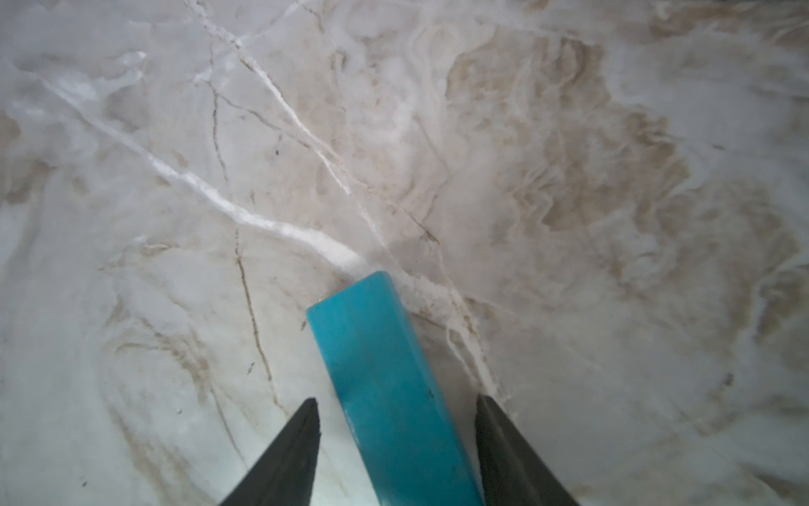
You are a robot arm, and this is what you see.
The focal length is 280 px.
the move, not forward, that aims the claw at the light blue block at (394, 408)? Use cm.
left: 0.2, up: 1.1
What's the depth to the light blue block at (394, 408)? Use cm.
8.4
